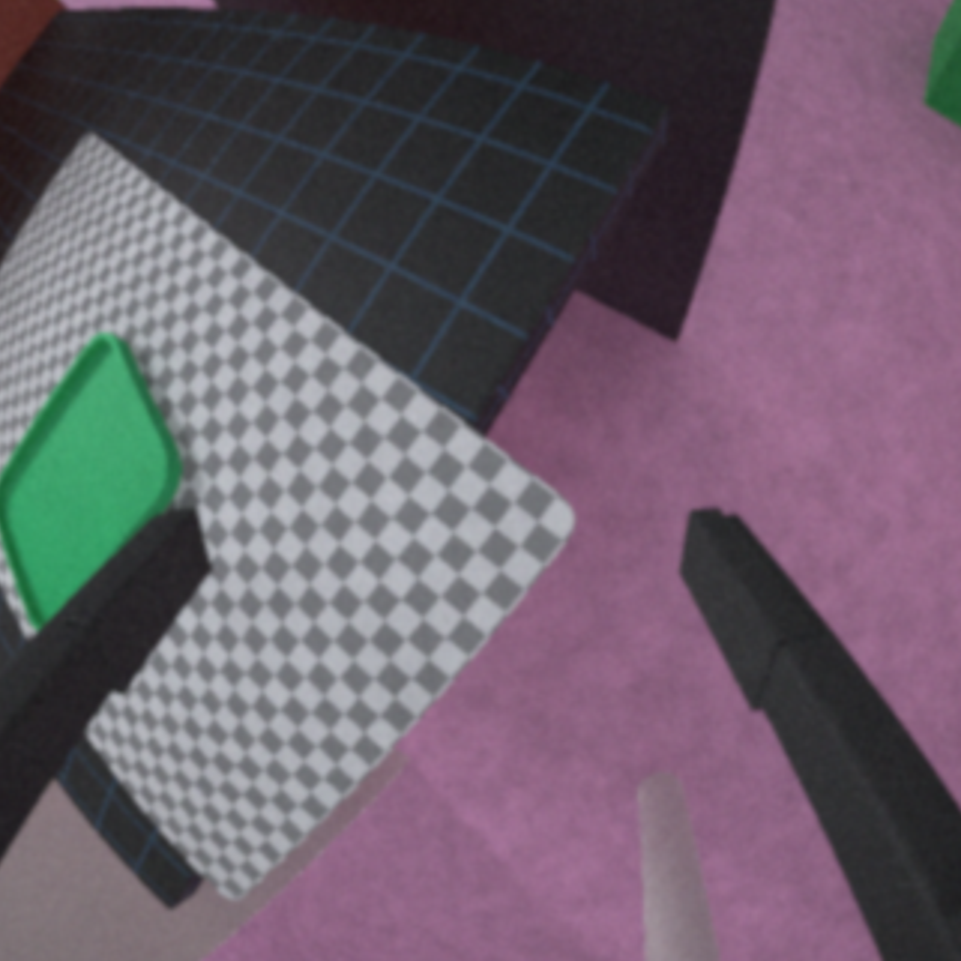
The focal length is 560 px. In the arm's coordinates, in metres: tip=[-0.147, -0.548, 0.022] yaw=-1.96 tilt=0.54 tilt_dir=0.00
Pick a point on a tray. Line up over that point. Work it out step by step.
Tray: pixel (82, 477)
Spot straight below the gripper: (512, 536)
Error right in the picture ≈ -0.238 m
Error up in the picture ≈ 0.019 m
Picture right, in the arm's axes = (cos(yaw), sin(yaw)) = (cos(-1.96), sin(-1.96)) = (-0.379, -0.925)
Picture up, in the arm's axes = (-sin(yaw), cos(yaw)) = (0.925, -0.379)
Move = error right · picture right + error up · picture up = -0.238 · (-0.379, -0.925) + 0.019 · (0.925, -0.379) = (0.108, 0.213) m
Goal = tip + move = (-0.147, -0.548) + (0.108, 0.213) = (-0.039, -0.335) m
Distance to move = √(0.108² + 0.213²) = 0.239 m
Lined up to begin with (within 0.02 m)? 0.239 ≥ 0.02, so no
